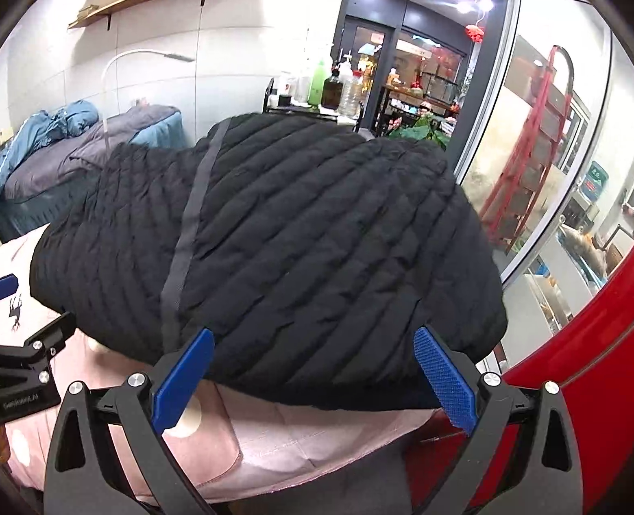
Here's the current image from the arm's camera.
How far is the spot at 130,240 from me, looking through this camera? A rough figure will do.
~8 inches

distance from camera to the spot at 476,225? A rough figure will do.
~9 inches

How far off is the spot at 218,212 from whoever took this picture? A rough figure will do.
~8 inches

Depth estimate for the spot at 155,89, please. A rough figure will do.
~43 inches

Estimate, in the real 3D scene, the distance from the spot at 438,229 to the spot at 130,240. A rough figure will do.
~12 inches

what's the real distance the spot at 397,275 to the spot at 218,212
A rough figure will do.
~6 inches

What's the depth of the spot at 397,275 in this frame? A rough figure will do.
~8 inches

